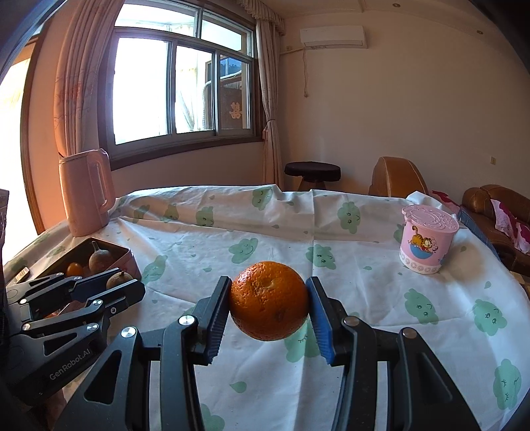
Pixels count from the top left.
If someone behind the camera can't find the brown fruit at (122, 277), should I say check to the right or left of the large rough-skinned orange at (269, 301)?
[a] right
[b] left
b

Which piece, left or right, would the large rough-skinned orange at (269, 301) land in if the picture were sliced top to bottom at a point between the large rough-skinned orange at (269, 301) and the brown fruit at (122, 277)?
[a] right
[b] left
a

